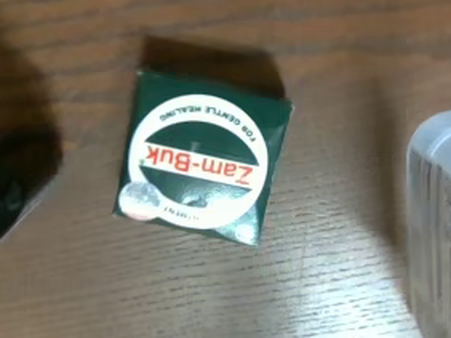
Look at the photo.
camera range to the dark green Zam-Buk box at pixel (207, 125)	0.205 meters.
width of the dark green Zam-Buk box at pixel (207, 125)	0.060 meters.
